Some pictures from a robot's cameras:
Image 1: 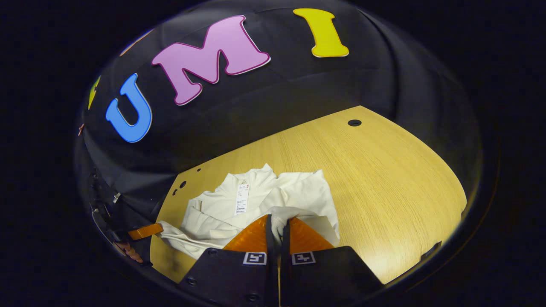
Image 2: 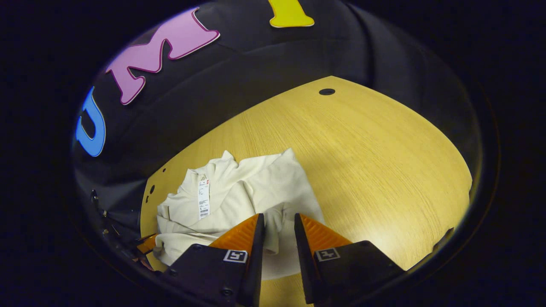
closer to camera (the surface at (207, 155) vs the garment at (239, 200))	the garment at (239, 200)
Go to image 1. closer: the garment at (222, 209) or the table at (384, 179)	the table
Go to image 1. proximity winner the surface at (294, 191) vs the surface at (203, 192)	the surface at (294, 191)
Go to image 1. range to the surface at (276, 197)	303 mm
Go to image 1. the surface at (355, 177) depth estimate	285 mm
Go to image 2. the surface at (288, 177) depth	227 mm
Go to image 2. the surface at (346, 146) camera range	236 mm
